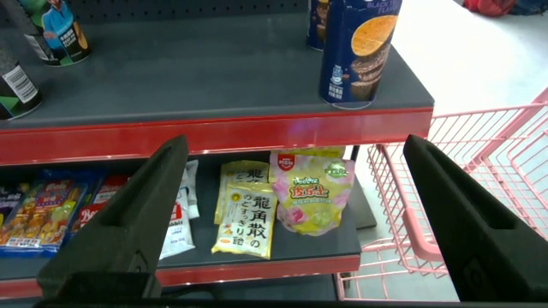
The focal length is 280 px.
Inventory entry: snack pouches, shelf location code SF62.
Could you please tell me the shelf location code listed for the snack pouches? SF62
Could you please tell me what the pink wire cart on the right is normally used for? It is normally used for carrying goods, such as shopping.
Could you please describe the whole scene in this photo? Two dark gripper fingers reach toward grey store-style shelves with red front edges. The shelves hold canisters and colourful packets, including some snack pouches. A pink wire cart stands on a pale floor to the right.
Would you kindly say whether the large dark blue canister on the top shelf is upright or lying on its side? It is standing upright.
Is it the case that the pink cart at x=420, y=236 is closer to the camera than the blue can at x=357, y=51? No.
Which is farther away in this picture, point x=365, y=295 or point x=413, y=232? Point x=365, y=295.
